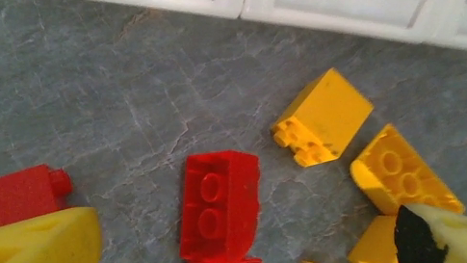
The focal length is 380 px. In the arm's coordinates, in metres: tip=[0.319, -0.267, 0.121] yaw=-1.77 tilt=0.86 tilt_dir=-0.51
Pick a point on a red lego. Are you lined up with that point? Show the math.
Red lego: at (218, 204)
Going straight down, the gripper lands at: (179, 225)
Offset right in the picture ≈ 0.014 m
Offset up in the picture ≈ 0.009 m
Picture right, in the arm's axes = (cos(yaw), sin(yaw)) = (cos(-1.77), sin(-1.77)) = (-0.198, -0.980)
Picture up, in the arm's axes = (-sin(yaw), cos(yaw)) = (0.980, -0.198)
Move = offset right × picture right + offset up × picture up = 0.014 × (-0.198, -0.980) + 0.009 × (0.980, -0.198) = (0.006, -0.016) m
New position = tip + move = (0.319, -0.267) + (0.006, -0.016) = (0.325, -0.283) m
Distance to move = √(0.006² + (-0.016)²) = 0.017 m
Lined up (within 0.02 m)? 0.017 < 0.02, so yes
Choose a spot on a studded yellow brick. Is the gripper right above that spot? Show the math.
Studded yellow brick: at (405, 171)
Going straight down, the gripper lands at: (179, 225)
Offset right in the picture ≈ 0.124 m
Offset up in the picture ≈ 0.028 m
Picture right, in the arm's axes = (cos(yaw), sin(yaw)) = (cos(-1.77), sin(-1.77)) = (-0.198, -0.980)
Picture up, in the arm's axes = (-sin(yaw), cos(yaw)) = (0.980, -0.198)
Move = offset right × picture right + offset up × picture up = 0.124 × (-0.198, -0.980) + 0.028 × (0.980, -0.198) = (0.003, -0.127) m
New position = tip + move = (0.319, -0.267) + (0.003, -0.127) = (0.322, -0.394) m
Distance to move = √(0.003² + (-0.127)²) = 0.127 m
Lined up (within 0.02 m)? 0.127 ≥ 0.02, so no
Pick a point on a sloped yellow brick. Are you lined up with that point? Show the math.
Sloped yellow brick: at (322, 118)
Going straight down, the gripper lands at: (179, 225)
Offset right in the picture ≈ 0.066 m
Offset up in the picture ≈ 0.051 m
Picture right, in the arm's axes = (cos(yaw), sin(yaw)) = (cos(-1.77), sin(-1.77)) = (-0.198, -0.980)
Picture up, in the arm's axes = (-sin(yaw), cos(yaw)) = (0.980, -0.198)
Move = offset right × picture right + offset up × picture up = 0.066 × (-0.198, -0.980) + 0.051 × (0.980, -0.198) = (0.037, -0.075) m
New position = tip + move = (0.319, -0.267) + (0.037, -0.075) = (0.356, -0.342) m
Distance to move = √(0.037² + (-0.075)²) = 0.084 m
Lined up (within 0.02 m)? 0.084 ≥ 0.02, so no
